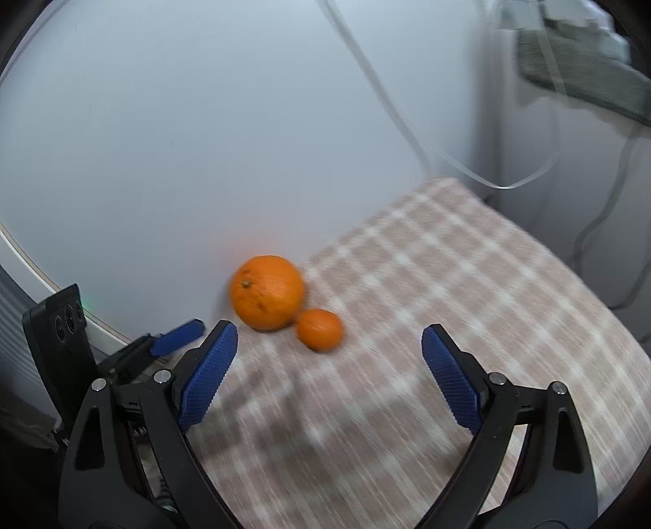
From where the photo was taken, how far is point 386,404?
0.514 ft

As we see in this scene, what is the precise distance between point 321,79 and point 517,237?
237 millimetres

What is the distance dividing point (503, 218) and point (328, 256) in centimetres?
20.0

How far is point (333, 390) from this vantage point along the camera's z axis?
0.178 metres

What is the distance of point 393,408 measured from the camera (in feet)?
0.502

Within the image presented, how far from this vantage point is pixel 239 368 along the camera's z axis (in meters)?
0.216

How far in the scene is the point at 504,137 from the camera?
0.989 feet

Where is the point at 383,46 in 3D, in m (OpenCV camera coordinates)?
(0.053, -0.201, 0.172)

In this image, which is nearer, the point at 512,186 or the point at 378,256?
the point at 378,256

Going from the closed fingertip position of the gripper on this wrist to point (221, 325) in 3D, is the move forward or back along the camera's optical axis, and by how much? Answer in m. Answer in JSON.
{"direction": "back", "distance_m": 0.026}

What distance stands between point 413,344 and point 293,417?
0.114 meters

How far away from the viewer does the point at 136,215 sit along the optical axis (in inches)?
6.63

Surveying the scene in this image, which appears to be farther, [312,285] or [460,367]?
[312,285]

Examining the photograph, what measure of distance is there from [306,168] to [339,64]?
0.105 m

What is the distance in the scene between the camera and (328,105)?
193mm

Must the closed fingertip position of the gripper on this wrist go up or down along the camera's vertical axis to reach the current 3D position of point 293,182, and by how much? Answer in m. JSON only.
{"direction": "up", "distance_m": 0.106}

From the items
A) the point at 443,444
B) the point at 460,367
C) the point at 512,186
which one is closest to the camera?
the point at 460,367

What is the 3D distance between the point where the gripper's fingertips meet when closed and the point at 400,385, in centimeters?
8.6

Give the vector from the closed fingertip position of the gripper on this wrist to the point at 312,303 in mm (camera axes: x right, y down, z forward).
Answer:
(-17, 9, 111)

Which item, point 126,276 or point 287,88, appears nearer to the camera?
point 287,88

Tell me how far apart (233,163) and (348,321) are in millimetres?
168

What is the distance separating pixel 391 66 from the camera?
0.618 ft

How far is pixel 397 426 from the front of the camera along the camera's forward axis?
14.3cm

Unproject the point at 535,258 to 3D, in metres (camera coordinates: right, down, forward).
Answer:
(0.195, 0.001, 0.176)

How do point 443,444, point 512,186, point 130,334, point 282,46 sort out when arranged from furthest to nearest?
1. point 512,186
2. point 130,334
3. point 282,46
4. point 443,444

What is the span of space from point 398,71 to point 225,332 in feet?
0.873

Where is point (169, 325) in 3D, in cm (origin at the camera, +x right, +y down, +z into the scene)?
(-19.0, 8.2, 24.7)
